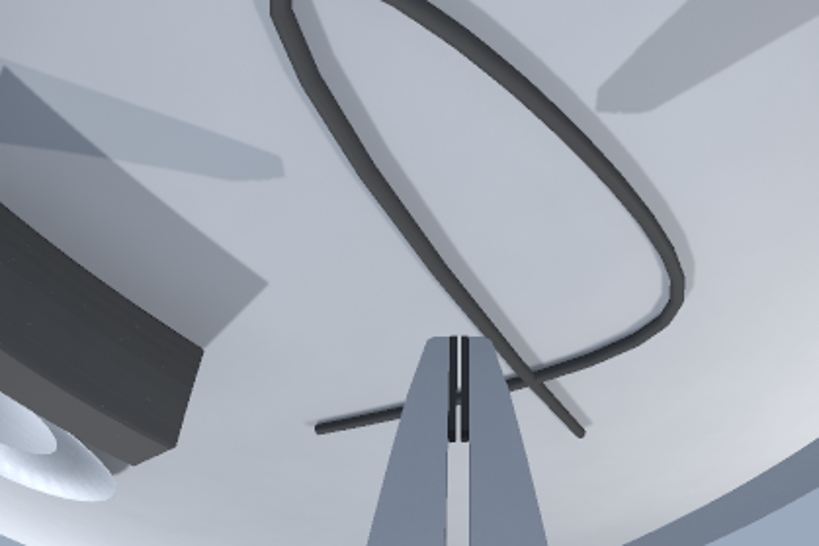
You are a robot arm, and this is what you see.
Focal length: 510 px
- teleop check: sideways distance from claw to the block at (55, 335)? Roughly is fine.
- 14 centimeters left
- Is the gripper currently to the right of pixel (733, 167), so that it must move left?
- No
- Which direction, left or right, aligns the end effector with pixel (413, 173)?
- Left
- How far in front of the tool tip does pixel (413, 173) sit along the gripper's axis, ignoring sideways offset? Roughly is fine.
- 4 centimeters
